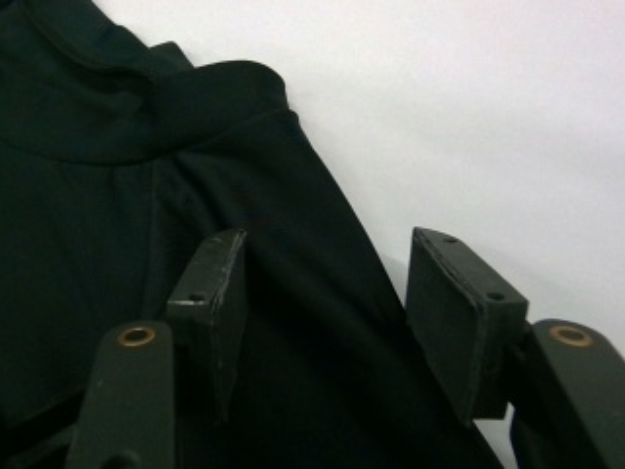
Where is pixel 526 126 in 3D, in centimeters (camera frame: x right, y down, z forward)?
(7.2, -3.7, 14.7)

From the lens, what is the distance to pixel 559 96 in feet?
0.495

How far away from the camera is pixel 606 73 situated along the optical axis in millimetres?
155

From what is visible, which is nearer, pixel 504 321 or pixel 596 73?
pixel 504 321

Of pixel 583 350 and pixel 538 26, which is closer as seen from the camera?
pixel 583 350

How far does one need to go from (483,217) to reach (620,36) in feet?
0.316

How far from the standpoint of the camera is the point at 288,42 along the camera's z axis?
0.569 ft

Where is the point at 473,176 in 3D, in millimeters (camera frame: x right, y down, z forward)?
(53, -19, 141)

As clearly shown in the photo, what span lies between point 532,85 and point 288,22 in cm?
9.8

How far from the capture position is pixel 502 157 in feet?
0.468

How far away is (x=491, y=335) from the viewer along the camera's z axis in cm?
6.9

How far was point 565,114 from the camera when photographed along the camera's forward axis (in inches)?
5.82

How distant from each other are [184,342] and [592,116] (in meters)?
0.151

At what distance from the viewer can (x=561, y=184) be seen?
137mm

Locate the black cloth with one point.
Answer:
(26,196)

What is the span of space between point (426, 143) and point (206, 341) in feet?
0.358

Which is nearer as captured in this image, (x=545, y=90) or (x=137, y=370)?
(x=137, y=370)

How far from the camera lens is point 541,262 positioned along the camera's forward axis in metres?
0.128
